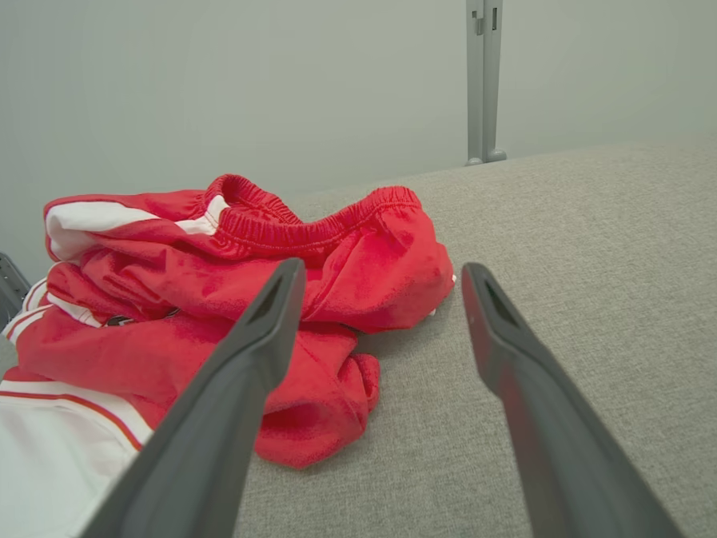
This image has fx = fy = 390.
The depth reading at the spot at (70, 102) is 625 mm.
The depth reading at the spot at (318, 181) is 753 mm.
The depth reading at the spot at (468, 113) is 710 mm.
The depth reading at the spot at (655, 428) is 179 mm.
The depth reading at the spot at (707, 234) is 269 mm.
